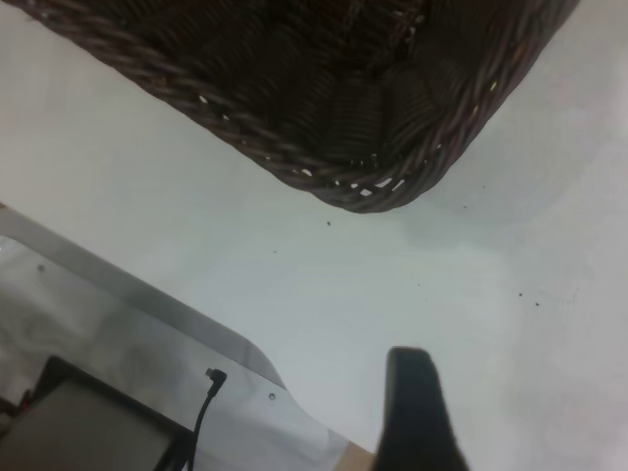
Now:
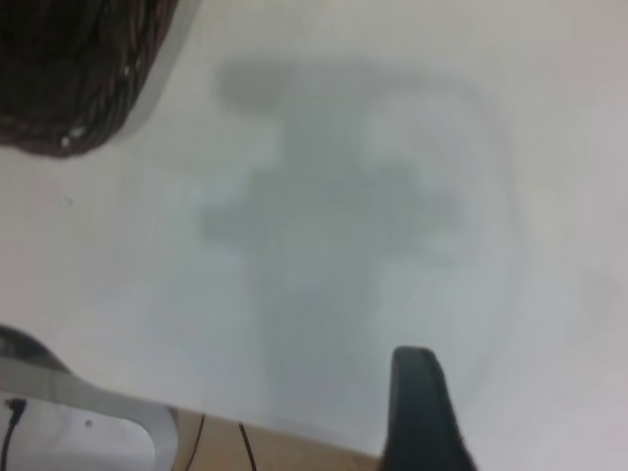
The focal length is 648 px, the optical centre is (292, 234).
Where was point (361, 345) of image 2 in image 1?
[626, 456]
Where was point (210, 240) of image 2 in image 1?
[473, 296]
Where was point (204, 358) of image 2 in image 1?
hidden
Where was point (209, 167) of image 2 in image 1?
[494, 214]
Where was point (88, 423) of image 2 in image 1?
[271, 395]
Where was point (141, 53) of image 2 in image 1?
[482, 106]
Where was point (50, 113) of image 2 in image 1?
[354, 155]
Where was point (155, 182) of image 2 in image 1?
[426, 219]
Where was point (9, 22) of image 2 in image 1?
[312, 24]
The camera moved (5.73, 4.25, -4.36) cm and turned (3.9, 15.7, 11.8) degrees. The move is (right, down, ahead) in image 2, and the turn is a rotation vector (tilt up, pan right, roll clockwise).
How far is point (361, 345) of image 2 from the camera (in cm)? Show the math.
In image 1: (626, 456)
Lens distortion: small
Without the rotation = (626, 456) rotated by (-3.9, -15.7, -11.8) degrees = (468, 430)
Shift in x = 468 - 361 = 107 px
Pixels from centre = 468 - 292 = 176 px
Depth = (focal length · move right - pixels from centre · move ahead) / shift = (648 · 5.73 - 176 · (-4.36)) / 107 = (3713.04 - (-767.36)) / 107 = 4480.4 / 107 = 41.9 cm
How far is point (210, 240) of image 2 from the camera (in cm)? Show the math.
In image 1: (473, 296)
Lens distortion: small
Without the rotation = (473, 296) rotated by (-3.9, -15.7, -11.8) degrees = (306, 318)
Shift in x = 306 - 210 = 96 px
Pixels from centre = 306 - 292 = 14 px
Depth = (focal length · move right - pixels from centre · move ahead) / shift = (648 · 5.73 - 14 · (-4.36)) / 96 = (3713.04 - (-61.04)) / 96 = 3774.08 / 96 = 39.3 cm
